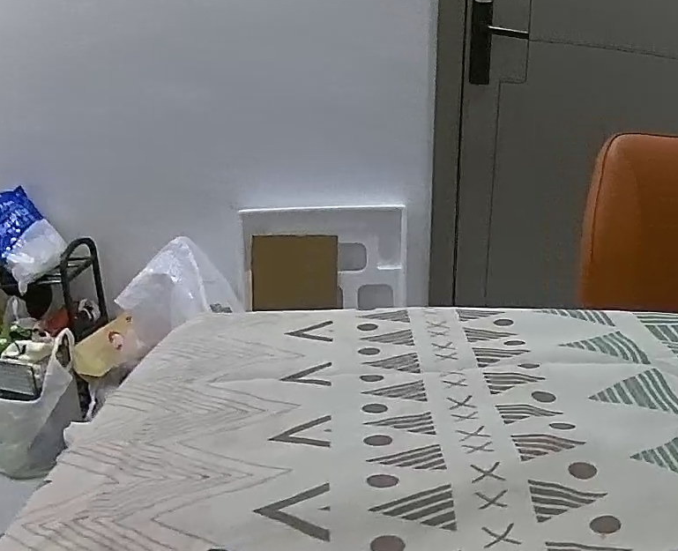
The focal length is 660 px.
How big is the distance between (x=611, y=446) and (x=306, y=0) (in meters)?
1.56

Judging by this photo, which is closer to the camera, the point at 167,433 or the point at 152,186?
the point at 167,433

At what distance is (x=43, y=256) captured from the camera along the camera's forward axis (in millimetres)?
1765

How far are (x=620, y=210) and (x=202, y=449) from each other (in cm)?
60.8

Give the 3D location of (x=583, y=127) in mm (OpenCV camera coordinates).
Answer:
(648, -427, 1690)

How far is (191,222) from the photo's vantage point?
187.7 centimetres

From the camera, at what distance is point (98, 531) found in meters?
0.34

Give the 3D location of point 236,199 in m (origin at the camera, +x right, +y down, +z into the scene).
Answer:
(-0.292, -0.219, 1.847)

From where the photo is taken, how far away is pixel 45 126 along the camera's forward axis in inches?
71.68

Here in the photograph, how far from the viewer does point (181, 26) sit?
5.601 ft

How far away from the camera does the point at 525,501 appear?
351 mm

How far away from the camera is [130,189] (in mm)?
1864

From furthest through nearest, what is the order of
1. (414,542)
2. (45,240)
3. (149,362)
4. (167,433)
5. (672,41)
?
(45,240), (672,41), (149,362), (167,433), (414,542)

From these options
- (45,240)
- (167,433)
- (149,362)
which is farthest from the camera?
(45,240)

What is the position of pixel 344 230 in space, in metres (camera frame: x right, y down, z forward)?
(0.013, -0.125, 1.823)

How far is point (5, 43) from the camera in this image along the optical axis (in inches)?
68.66

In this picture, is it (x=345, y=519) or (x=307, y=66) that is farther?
(x=307, y=66)

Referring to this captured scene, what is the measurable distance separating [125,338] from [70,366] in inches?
6.90

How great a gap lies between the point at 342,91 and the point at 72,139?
80.7cm

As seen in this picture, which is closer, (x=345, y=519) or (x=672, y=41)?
(x=345, y=519)

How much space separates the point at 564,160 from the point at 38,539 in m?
1.66

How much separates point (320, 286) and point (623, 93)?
99.8cm

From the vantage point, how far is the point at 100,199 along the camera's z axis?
187.7cm
